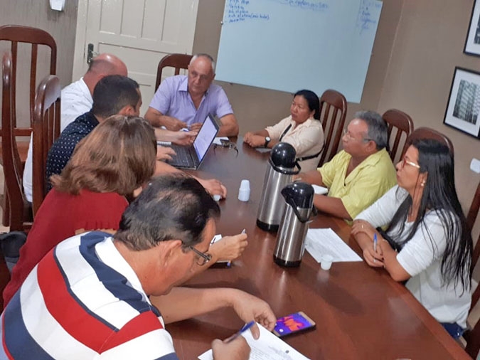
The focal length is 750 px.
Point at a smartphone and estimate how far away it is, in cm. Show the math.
Pixel: (293, 324)
Edge pixels: (273, 329), (313, 321)
Apparent size = √((313 − 273)² + (329 − 321)²) = 41 px
Actual size ≈ 13.5 cm
Distance from the camera = focal length × actual size / apparent size = 750 × 13.5 / 41 = 247.0 cm
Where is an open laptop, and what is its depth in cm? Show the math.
Pixel: (195, 148)
Edge pixels: (178, 167), (216, 122)
Apparent size = √((216 − 178)² + (167 − 122)²) = 59 px
Actual size ≈ 29.7 cm
Distance from the camera = focal length × actual size / apparent size = 750 × 29.7 / 59 = 377.5 cm
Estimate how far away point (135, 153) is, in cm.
269.8
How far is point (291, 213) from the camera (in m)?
2.726
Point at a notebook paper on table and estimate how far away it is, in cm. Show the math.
Pixel: (328, 246)
Edge pixels: (306, 237), (361, 259)
Apparent size = √((361 − 306)² + (259 − 237)²) = 59 px
Actual size ≈ 23.5 cm
Distance from the camera = focal length × actual size / apparent size = 750 × 23.5 / 59 = 298.7 cm
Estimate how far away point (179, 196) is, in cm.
213.0
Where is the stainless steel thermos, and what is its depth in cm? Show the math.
Pixel: (276, 185)
Edge pixels: (265, 230), (286, 143)
Apparent size = √((286 − 265)² + (230 − 143)²) = 89 px
Actual size ≈ 35.7 cm
Distance from the camera = focal length × actual size / apparent size = 750 × 35.7 / 89 = 300.8 cm
